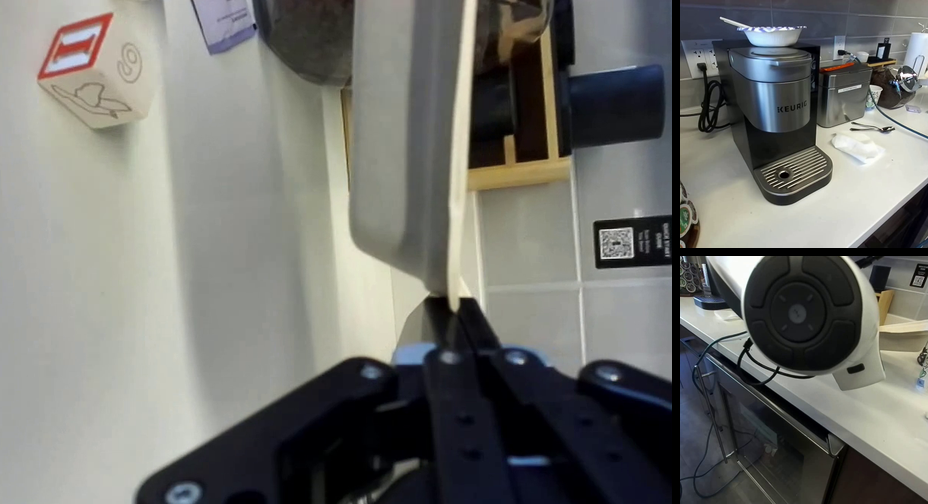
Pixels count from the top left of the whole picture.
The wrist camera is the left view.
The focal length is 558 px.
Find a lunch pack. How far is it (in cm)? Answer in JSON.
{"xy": [400, 152], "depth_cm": 16.1}
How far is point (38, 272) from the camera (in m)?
0.206
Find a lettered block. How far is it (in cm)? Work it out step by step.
Position in the image: (96, 73)
Endpoints: (39, 84), (152, 59)
Size in the image = √((152 − 39)² + (84 − 59)²) = 116 px
Actual size ≈ 4.5 cm
Distance from the camera = focal length × actual size / size in the image = 558 × 4.5 / 116 = 21.6 cm
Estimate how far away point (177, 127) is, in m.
0.290
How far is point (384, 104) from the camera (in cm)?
16.3
